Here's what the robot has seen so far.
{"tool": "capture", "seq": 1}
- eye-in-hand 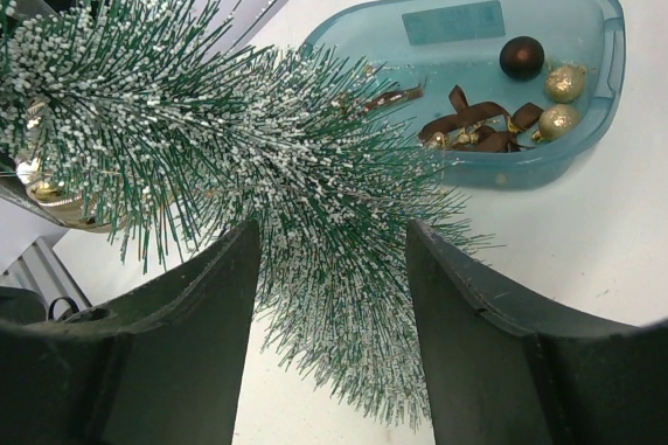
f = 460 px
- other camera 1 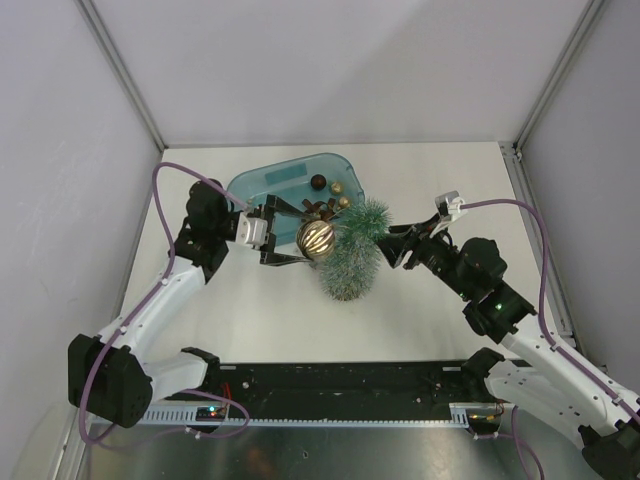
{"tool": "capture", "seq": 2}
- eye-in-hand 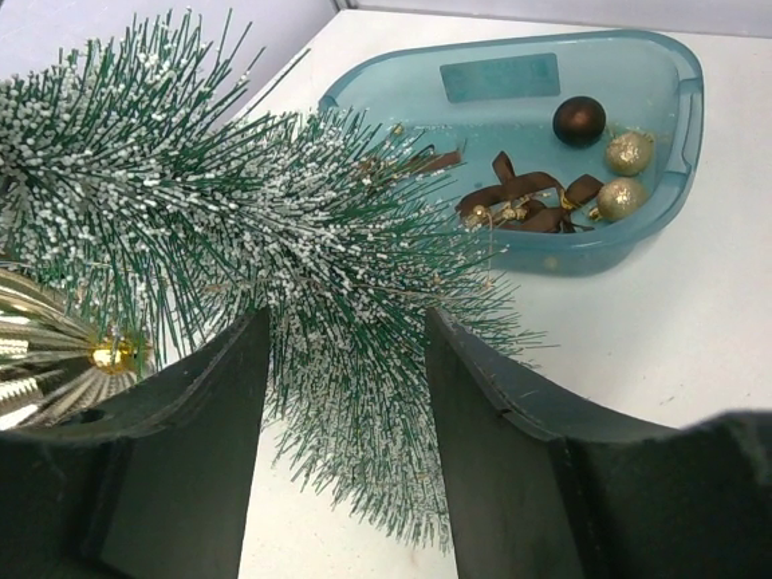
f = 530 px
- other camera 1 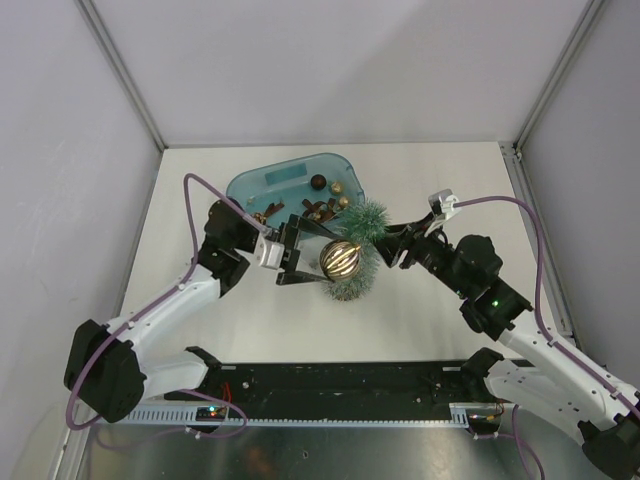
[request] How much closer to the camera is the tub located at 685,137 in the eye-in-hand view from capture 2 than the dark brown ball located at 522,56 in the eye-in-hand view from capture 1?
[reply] 11.4 cm.
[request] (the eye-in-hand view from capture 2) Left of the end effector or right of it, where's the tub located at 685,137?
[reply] Right.
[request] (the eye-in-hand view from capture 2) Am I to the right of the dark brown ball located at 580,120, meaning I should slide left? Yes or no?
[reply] No.
